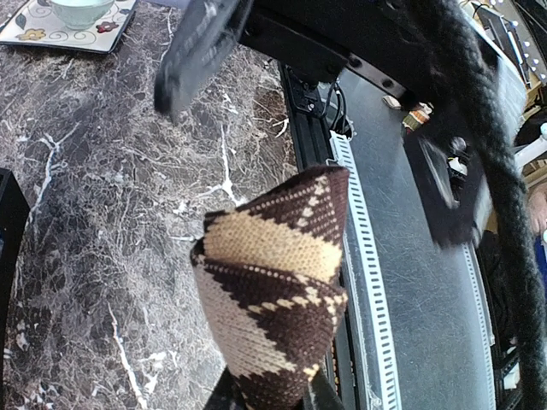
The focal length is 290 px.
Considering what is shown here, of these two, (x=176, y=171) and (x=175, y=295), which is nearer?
(x=175, y=295)

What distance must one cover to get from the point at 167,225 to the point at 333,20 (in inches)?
10.30

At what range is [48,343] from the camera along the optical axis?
0.195m

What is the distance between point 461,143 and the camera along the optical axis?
108mm

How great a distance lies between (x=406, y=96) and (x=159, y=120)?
316 millimetres

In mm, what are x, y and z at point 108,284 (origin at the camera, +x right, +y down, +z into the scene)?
(-153, 76, 249)

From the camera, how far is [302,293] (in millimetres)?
69

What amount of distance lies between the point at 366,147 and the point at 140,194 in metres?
0.427

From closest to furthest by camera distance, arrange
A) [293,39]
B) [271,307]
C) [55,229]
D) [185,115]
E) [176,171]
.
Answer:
[271,307]
[293,39]
[55,229]
[176,171]
[185,115]

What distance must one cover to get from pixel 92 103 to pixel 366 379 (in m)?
0.508

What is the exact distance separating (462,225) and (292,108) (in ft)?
1.444

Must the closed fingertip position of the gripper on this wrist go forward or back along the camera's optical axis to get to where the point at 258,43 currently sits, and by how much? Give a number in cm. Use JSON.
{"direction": "forward", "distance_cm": 2.2}

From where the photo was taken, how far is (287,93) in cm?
51.0

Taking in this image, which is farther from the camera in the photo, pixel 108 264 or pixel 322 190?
pixel 108 264

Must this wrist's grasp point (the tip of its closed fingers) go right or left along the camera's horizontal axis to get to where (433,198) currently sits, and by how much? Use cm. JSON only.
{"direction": "right", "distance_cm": 6.6}

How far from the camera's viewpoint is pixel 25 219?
224 mm

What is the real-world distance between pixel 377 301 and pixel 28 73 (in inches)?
23.62

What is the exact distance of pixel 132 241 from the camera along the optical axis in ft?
0.915

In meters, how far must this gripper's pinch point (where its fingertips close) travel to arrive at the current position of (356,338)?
0.307

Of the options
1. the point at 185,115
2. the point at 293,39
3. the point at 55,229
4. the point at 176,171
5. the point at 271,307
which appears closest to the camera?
the point at 271,307

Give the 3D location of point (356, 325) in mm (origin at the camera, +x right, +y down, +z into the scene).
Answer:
(121, 159, 359)

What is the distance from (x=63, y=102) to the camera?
0.982 feet

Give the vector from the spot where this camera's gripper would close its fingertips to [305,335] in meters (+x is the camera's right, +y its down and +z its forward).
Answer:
(0.007, -0.023, -0.027)

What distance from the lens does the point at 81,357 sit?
0.206 metres

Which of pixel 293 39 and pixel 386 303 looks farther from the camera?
pixel 386 303

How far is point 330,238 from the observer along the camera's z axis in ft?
0.256

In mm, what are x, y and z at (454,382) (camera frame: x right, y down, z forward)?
(346, 324, 395)
